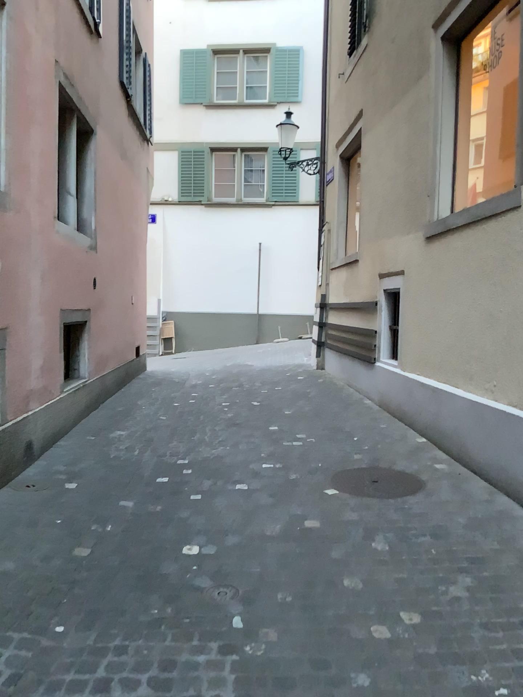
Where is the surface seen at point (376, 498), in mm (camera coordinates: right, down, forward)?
(786, 1072, 3941)

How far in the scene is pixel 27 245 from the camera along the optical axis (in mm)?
4281

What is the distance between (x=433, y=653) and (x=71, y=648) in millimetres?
1437

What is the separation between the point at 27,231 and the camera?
4.28m

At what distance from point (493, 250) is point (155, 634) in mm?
3565

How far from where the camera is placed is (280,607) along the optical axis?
8.60ft

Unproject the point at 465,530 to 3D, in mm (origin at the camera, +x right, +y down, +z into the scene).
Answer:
(1204, 1115, 3396)

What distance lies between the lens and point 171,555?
313 centimetres

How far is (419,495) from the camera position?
396cm

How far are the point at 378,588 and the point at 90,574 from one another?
1.43m

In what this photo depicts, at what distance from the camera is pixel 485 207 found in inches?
177

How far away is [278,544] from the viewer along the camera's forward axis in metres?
3.26

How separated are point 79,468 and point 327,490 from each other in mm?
1939

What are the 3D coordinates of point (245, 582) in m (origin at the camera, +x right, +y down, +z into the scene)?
(-0.08, 1.19, 2.85)

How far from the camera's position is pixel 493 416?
4332mm

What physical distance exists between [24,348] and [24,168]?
1328 millimetres

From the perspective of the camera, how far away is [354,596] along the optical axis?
271 centimetres

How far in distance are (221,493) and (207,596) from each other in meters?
1.39
